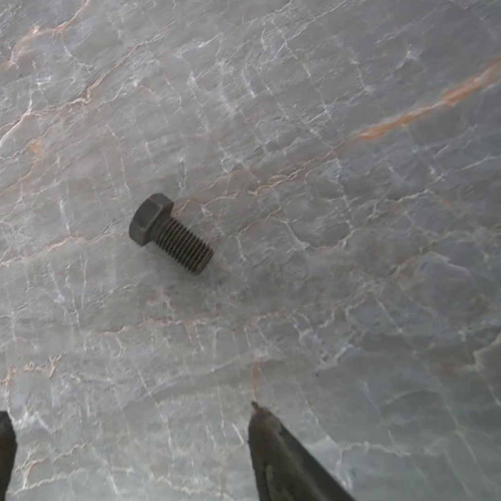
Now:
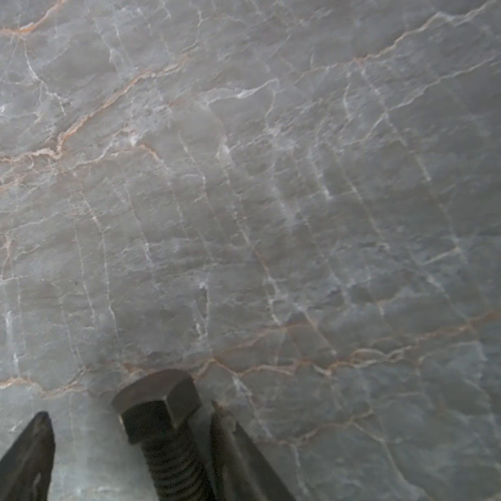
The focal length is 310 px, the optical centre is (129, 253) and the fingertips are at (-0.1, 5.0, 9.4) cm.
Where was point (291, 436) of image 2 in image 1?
[235, 232]
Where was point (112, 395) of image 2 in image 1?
[129, 233]
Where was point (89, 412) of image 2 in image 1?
[116, 246]
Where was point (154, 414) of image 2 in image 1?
[152, 209]
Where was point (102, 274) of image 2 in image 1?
[119, 166]
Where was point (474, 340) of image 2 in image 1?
[335, 158]
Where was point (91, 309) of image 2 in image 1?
[114, 188]
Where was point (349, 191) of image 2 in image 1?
[265, 90]
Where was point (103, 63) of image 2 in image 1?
[114, 39]
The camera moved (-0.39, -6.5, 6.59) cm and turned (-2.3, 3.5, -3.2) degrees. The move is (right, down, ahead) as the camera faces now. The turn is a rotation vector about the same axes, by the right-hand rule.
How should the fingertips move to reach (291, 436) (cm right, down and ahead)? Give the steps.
Match in image 1: (235, 232)
Lens distortion: small
Corrected for the turn = (235, 232) rotated by (2.3, -3.5, 3.2) degrees = (216, 225)
Disparity in y = 225 - 436 = -211 px
Pixels from centre = 225 - 253 = -28 px
Depth = (focal length × move down - pixels from centre × move ahead) / disparity = (310 × (-6.5) - (-28) × 6.59) / (-211) = (-2015 - (-184.52)) / (-211) = -1830.48 / (-211) = 8.7 cm
Right of the camera ≈ 4.6 cm
Down from the camera ≈ 4.8 cm
Offset = (right, down, depth) - fingertips = (4.6, 4.8, 8.7) - (-0.1, 5.0, 9.4) = (4.7, -0.2, -0.7) cm
Is that point where the fingertips would close? maybe
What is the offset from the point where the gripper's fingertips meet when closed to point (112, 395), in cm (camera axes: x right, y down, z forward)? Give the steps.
Match in image 1: (129, 233)
Lens distortion: small
Corrected for the turn = (129, 233) rotated by (2.3, -3.5, 3.2) degrees = (111, 220)
Disparity in y = 220 - 395 = -175 px
Pixels from centre = 220 - 253 = -33 px
Depth = (focal length × move down - pixels from centre × move ahead) / disparity = (310 × (-6.5) - (-33) × 6.59) / (-175) = (-2015 - (-217.47)) / (-175) = -1797.53 / (-175) = 10.3 cm
Right of the camera ≈ -0.6 cm
Down from the camera ≈ 4.4 cm
Offset = (right, down, depth) - fingertips = (-0.6, 4.4, 10.3) - (-0.1, 5.0, 9.4) = (-0.5, -0.6, 0.9) cm
Is that point where the fingertips would close? maybe
